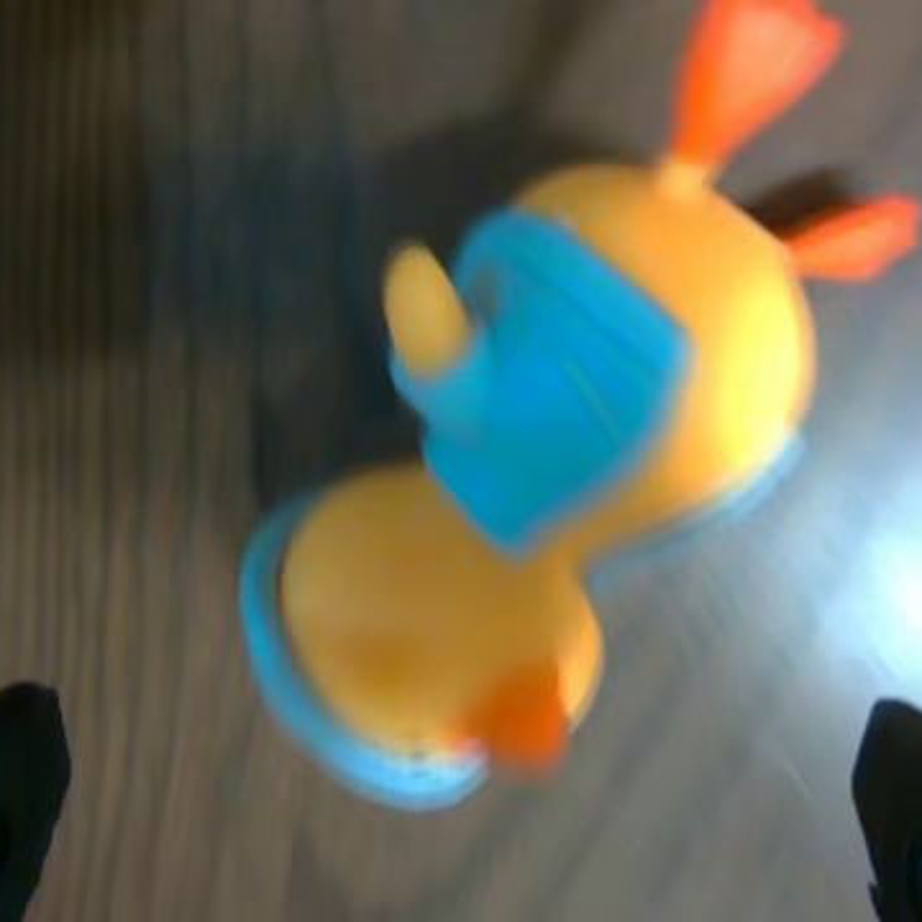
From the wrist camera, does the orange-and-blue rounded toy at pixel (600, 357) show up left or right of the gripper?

right

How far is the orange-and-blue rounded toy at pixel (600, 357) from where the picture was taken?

99 mm

